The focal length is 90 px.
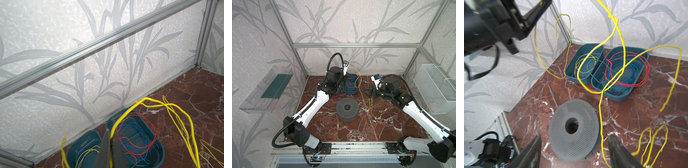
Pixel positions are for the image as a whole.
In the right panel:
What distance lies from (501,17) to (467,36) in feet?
0.190

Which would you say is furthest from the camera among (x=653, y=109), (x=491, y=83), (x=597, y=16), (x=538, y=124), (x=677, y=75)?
(x=491, y=83)

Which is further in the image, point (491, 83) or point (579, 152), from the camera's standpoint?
point (491, 83)

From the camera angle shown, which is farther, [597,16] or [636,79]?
[597,16]

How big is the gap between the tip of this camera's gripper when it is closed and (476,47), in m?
0.187

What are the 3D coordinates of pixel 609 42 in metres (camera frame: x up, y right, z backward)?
(0.243, 0.210, -0.594)

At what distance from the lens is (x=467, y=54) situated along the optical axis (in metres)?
0.142

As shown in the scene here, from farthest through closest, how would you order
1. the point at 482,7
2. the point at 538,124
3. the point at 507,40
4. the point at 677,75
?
1. the point at 538,124
2. the point at 677,75
3. the point at 507,40
4. the point at 482,7

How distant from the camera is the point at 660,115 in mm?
321

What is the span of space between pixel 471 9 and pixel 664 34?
0.581 meters

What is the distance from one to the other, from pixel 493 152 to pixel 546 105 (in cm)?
27.2

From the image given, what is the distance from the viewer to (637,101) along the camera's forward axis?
0.370 metres

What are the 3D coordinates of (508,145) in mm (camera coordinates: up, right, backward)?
(-298, -349, -476)

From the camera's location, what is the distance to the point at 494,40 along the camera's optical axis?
0.145m

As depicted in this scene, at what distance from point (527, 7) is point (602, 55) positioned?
0.531 m

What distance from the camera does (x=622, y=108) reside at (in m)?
0.377

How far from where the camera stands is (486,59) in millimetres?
516

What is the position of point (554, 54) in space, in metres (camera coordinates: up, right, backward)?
(0.237, -0.187, -0.803)

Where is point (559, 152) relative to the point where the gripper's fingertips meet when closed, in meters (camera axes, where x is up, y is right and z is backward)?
(-0.164, -0.051, -0.222)

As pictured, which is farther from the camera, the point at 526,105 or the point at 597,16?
the point at 526,105

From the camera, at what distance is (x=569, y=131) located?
1.206 ft

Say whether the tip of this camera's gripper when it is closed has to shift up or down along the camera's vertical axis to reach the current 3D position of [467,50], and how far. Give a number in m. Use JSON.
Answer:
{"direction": "up", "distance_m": 0.098}

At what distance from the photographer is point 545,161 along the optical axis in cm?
38.1

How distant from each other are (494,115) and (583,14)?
2.783ft

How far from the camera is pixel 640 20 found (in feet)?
1.367

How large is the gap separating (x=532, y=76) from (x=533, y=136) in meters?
0.424

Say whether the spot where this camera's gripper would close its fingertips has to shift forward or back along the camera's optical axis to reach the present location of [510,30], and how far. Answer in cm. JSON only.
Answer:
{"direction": "forward", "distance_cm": 3.4}
